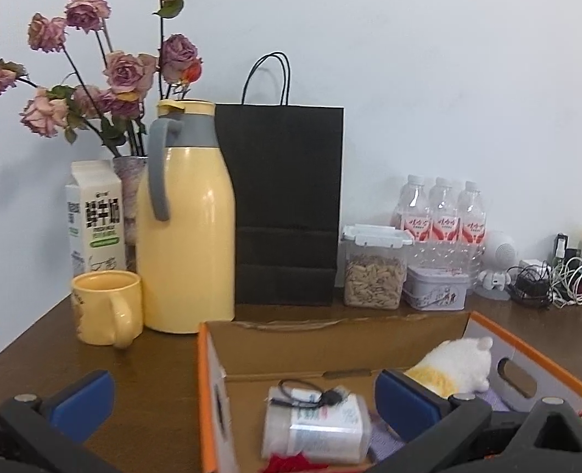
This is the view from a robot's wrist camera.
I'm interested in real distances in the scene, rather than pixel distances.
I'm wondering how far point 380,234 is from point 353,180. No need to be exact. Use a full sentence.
The distance separating point 353,180 and point 380,234 is roughly 135 millimeters.
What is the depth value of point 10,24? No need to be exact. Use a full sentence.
Point 10,24 has a depth from the camera of 655 millimeters.
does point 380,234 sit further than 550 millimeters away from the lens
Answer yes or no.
Yes
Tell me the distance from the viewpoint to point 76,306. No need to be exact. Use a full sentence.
Point 76,306 has a depth from the camera of 467 millimeters.
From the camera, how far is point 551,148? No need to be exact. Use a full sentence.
Seen from the camera, point 551,148 lies at a depth of 785 millimeters.
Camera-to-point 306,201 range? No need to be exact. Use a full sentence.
Along the camera's viewing axis, point 306,201 is 658 millimeters out.
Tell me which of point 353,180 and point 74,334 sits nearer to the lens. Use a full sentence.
Comparing how far point 353,180 and point 74,334 are from the camera, the nearer is point 74,334.
